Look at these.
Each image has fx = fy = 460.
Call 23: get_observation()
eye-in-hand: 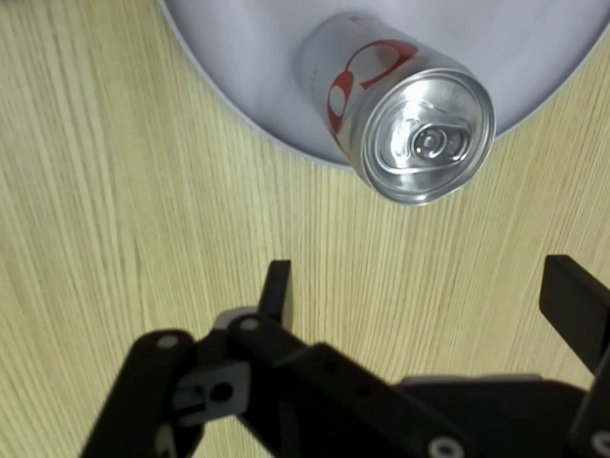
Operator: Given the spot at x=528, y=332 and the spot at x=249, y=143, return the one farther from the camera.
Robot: the spot at x=528, y=332
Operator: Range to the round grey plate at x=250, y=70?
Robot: 9.5 inches
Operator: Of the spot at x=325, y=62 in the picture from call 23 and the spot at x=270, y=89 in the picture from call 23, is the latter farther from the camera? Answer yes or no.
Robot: yes
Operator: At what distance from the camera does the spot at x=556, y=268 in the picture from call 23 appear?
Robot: 5.7 inches
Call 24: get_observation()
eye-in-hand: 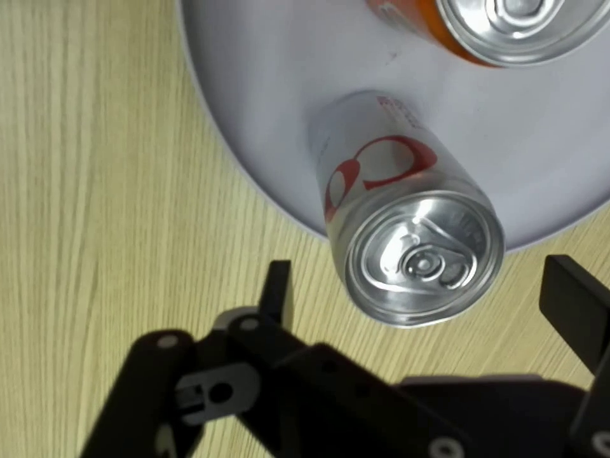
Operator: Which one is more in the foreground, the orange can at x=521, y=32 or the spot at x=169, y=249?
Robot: the orange can at x=521, y=32
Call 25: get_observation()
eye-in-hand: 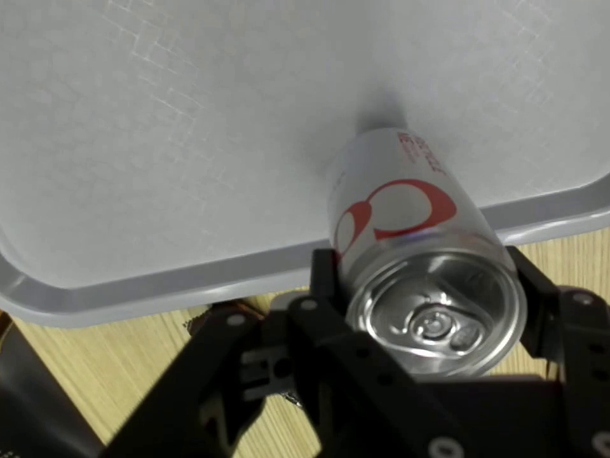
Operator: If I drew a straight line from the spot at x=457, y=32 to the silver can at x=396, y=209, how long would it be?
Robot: 4.6 inches
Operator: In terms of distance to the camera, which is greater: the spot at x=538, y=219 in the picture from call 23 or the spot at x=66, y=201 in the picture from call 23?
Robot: the spot at x=538, y=219 in the picture from call 23
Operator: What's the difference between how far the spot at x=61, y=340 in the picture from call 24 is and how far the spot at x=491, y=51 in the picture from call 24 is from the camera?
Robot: 6.7 inches
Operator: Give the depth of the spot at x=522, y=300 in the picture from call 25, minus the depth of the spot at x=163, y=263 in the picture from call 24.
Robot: -5.3 inches
